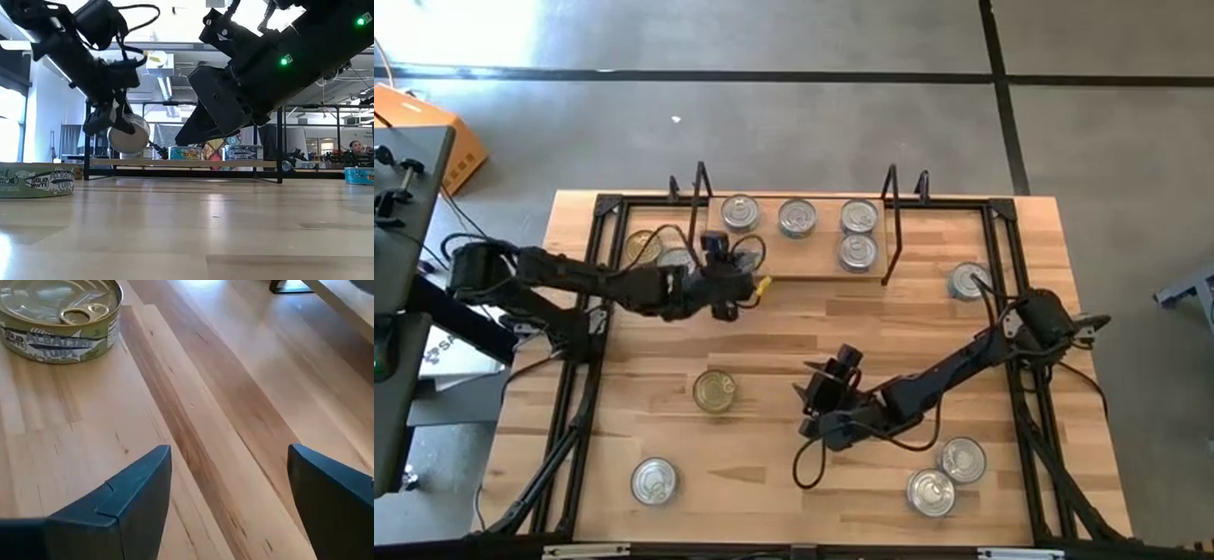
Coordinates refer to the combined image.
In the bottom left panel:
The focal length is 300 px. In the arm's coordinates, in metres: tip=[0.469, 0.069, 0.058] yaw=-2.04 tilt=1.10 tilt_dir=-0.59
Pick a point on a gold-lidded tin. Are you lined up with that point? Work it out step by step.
Gold-lidded tin: at (53, 304)
Going straight down, the gripper lands at: (195, 521)
Error right in the image ≈ -0.106 m
Error up in the image ≈ 0.121 m
Image right, in the arm's axes = (cos(yaw), sin(yaw)) = (cos(-2.04), sin(-2.04)) = (-0.452, -0.892)
Image up, in the arm's axes = (-sin(yaw), cos(yaw)) = (0.892, -0.452)
Move = error right × image right + error up × image up = -0.106 × (-0.452, -0.892) + 0.121 × (0.892, -0.452) = (0.156, 0.040) m
Target = tip + move = (0.469, 0.069) + (0.156, 0.040) = (0.625, 0.109) m
Length of the move = √(0.156² + 0.040²) = 0.161 m
Lined up (within 0.02 m)? 0.161 ≥ 0.02, so no
